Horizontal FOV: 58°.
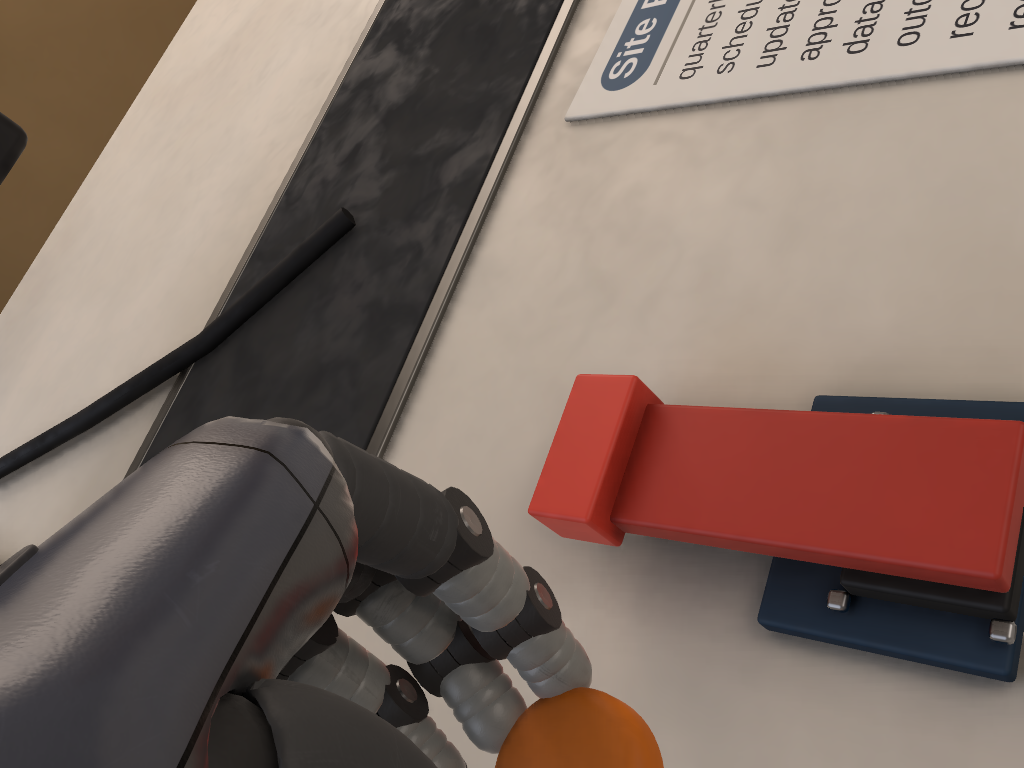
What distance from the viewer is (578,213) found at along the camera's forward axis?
19.95 inches

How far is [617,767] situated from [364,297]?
0.442 metres

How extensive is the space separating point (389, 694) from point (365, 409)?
34.0 centimetres

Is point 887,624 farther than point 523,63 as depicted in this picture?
No

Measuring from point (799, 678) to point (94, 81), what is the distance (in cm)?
170.6

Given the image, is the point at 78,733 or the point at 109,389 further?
the point at 109,389

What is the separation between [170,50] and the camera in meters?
1.132

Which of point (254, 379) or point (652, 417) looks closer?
point (652, 417)

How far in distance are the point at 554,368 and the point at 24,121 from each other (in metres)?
1.461

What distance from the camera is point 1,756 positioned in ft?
0.233

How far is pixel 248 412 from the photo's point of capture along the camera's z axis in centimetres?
59.6

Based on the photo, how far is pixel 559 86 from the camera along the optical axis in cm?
58.1

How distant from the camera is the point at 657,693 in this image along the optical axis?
1.115 ft

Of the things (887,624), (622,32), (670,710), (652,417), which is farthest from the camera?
(622,32)

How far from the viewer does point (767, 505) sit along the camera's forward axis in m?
0.311

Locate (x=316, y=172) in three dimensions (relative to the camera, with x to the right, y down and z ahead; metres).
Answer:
(-0.150, -0.162, 0.712)

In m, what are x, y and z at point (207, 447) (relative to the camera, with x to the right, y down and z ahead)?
(-0.041, 0.009, 0.126)

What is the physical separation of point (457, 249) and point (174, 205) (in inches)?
17.09

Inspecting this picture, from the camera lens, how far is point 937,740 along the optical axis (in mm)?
279

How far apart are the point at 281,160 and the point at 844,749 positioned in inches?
25.22

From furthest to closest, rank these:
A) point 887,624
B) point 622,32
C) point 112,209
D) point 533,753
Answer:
point 112,209, point 622,32, point 887,624, point 533,753

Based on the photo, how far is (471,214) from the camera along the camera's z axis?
558 millimetres

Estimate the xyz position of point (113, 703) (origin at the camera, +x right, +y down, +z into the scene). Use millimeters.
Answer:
(-34, 28, 80)
